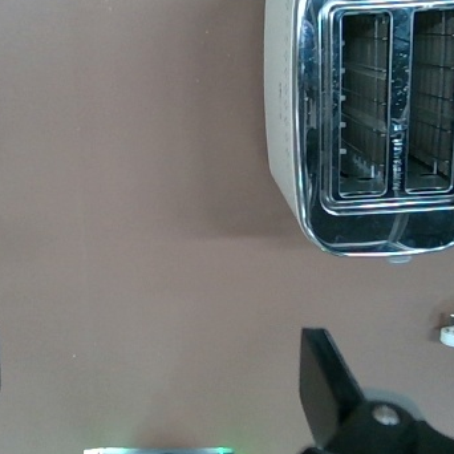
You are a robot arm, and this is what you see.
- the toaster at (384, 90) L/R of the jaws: right
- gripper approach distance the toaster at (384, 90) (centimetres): 24
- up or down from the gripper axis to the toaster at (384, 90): up
